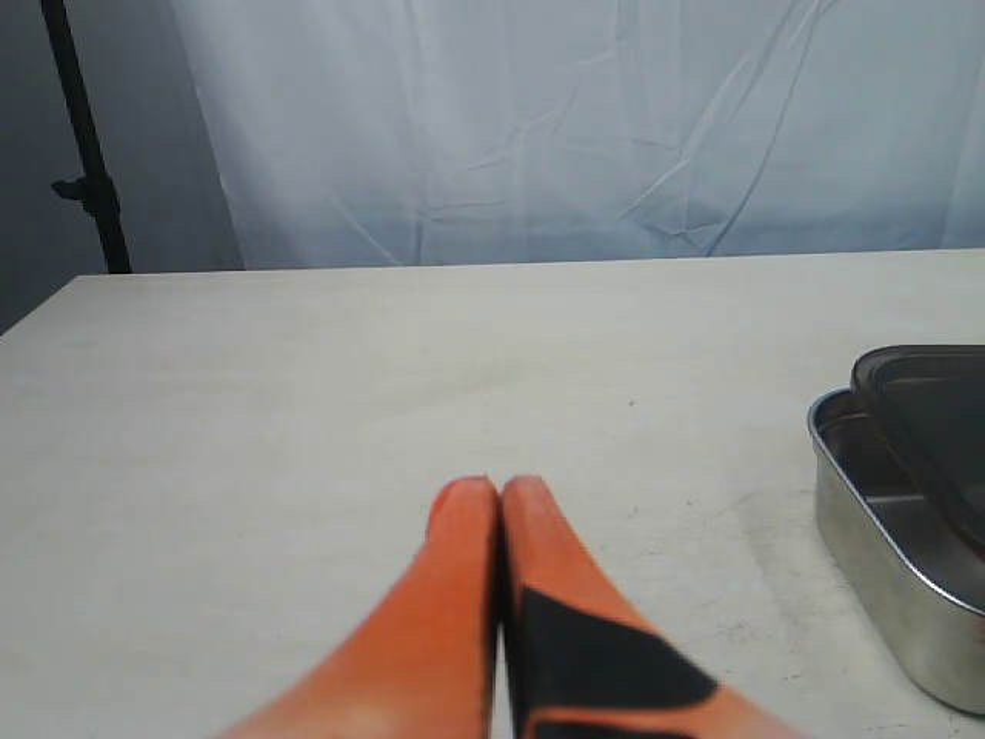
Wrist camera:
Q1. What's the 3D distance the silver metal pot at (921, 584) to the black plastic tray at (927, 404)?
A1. Roughly 0.120 m.

